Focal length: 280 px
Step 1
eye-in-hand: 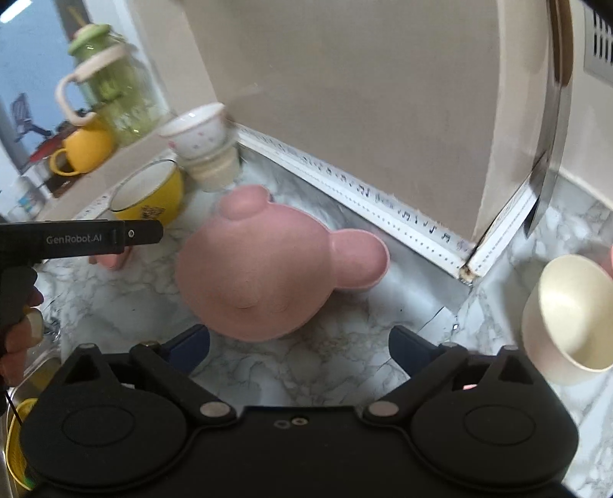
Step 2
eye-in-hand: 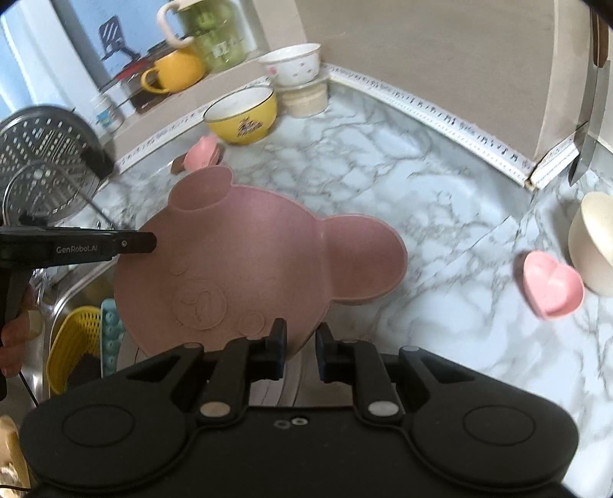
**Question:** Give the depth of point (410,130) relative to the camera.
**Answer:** about 352 mm

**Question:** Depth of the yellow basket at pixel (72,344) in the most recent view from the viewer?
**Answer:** about 402 mm

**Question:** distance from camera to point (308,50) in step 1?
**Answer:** about 199 mm

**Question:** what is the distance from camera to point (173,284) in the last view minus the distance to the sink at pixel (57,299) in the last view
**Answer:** about -234 mm

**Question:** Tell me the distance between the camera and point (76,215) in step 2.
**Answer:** about 480 mm

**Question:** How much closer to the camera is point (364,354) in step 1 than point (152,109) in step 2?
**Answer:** 212 mm

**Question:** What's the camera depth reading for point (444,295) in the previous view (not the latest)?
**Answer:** about 229 mm

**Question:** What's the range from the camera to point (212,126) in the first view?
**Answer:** about 375 mm

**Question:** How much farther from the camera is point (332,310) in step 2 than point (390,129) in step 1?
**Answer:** 70 mm

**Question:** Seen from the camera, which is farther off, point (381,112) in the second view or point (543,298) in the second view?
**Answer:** point (381,112) in the second view

